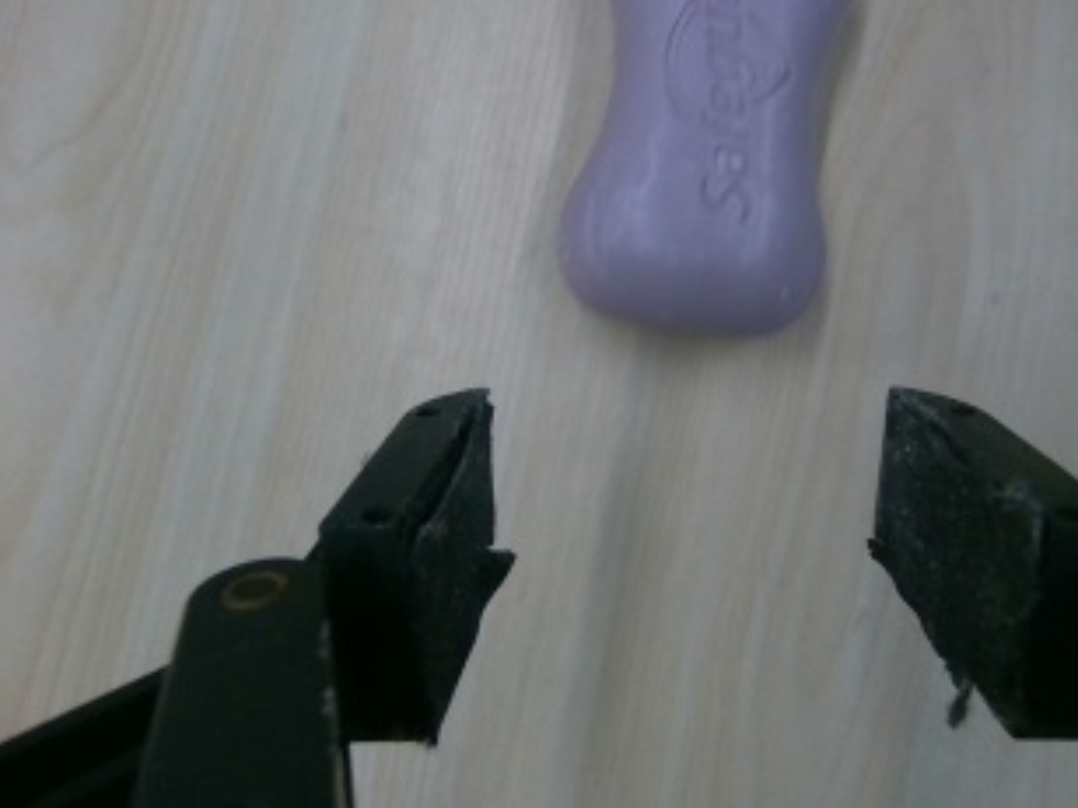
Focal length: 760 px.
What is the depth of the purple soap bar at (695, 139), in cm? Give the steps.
Physical size ≈ 4.0 cm
Edges: (602, 128), (817, 155)
Size in the image = √((817 − 602)² + (155 − 128)²) = 217 px
Depth = focal length × physical size ÷ size in the image = 760 × 4.0 ÷ 217 = 14.0 cm
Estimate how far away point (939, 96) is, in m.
0.166
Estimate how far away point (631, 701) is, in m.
0.160
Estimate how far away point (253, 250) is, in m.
0.168
